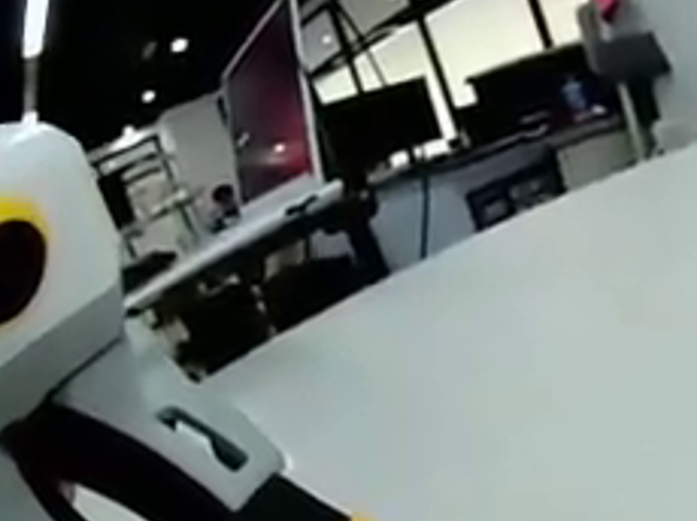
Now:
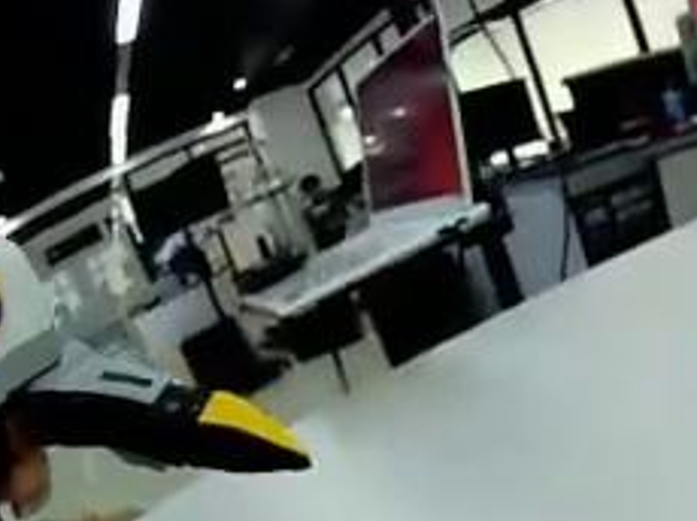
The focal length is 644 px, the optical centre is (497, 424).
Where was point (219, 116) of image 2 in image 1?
[129, 130]
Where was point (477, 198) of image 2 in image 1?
[328, 176]
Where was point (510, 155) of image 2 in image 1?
[410, 155]
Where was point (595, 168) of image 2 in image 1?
[493, 160]
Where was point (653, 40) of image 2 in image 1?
[556, 36]
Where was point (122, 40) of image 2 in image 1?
[29, 54]
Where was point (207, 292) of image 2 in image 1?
hidden
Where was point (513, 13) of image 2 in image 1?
[419, 16]
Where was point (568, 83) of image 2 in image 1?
[471, 81]
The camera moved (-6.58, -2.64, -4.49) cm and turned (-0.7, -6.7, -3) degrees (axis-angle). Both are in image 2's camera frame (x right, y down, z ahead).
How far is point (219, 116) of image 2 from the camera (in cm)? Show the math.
Match in image 1: (129, 130)
Lens distortion: too large to triangulate
Depth by eye: about 472.5 cm
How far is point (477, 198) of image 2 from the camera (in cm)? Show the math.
Match in image 1: (328, 176)
Lens distortion: too large to triangulate
Depth by eye: about 70.5 cm
